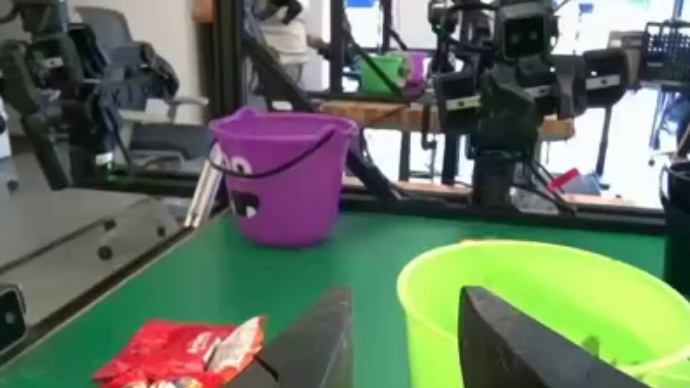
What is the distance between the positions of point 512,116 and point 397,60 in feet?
5.824

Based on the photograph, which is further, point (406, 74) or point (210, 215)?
point (406, 74)

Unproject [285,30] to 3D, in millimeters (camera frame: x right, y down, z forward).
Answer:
(-220, -611, 2182)

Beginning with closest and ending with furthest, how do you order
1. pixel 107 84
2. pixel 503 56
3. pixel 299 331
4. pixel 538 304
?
pixel 299 331 < pixel 538 304 < pixel 503 56 < pixel 107 84

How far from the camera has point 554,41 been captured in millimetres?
572

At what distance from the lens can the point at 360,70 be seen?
2229 mm

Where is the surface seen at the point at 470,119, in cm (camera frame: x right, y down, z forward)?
(13.0, -7.6, 58.8)

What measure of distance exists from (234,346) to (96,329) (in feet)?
0.439

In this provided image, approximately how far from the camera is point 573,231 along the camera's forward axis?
0.717m

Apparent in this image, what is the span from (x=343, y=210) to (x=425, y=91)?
146.0 cm

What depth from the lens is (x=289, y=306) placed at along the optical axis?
1.678 ft

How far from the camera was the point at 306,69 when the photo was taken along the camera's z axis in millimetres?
2266

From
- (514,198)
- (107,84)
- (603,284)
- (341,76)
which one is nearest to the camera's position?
(603,284)

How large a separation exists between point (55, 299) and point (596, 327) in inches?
98.99

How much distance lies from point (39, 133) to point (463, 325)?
719 millimetres

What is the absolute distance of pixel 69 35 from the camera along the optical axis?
0.748m

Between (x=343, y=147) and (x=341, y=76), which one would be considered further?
(x=341, y=76)

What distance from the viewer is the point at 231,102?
2.571 ft

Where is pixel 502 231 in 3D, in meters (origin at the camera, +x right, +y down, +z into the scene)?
(0.201, 0.048, 0.719)

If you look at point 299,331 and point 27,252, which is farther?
point 27,252

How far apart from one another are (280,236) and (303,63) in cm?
171.1

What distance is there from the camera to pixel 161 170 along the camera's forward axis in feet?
2.942

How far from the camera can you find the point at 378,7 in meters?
3.229
